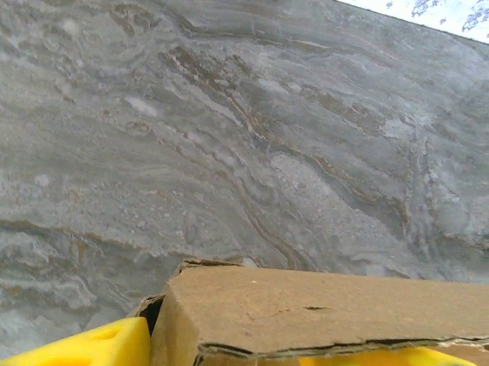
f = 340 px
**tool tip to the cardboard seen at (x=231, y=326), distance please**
1.0 in

